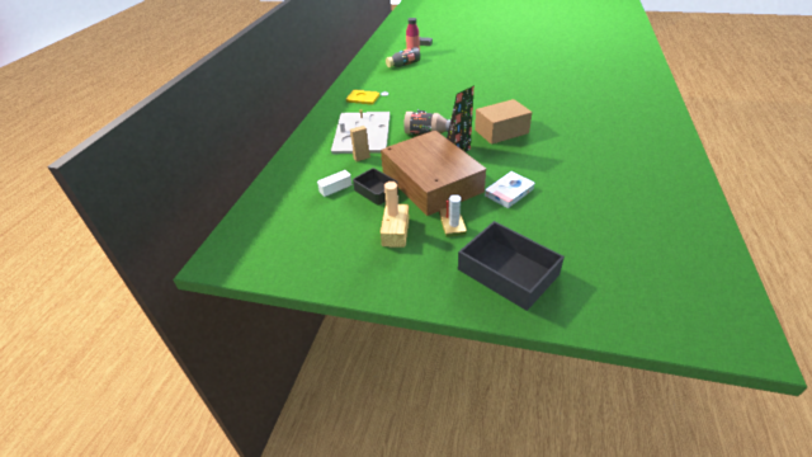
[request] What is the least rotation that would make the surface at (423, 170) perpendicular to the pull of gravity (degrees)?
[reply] 0
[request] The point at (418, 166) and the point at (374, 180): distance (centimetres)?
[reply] 12.3
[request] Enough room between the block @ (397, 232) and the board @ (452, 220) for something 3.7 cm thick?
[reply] yes
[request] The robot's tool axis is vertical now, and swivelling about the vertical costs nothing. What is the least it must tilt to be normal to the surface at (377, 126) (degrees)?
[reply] 1
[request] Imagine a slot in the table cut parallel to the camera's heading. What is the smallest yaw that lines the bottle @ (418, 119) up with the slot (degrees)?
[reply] 74
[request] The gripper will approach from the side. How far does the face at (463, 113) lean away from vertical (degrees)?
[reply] 0
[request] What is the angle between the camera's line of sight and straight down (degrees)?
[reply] 48
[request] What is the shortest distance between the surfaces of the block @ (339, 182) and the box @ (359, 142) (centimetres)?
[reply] 7.8
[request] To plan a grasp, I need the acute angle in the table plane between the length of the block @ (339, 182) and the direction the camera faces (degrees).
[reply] 58
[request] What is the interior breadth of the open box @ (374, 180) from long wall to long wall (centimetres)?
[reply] 5.9
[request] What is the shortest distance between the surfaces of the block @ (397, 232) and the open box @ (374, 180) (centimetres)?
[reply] 4.7
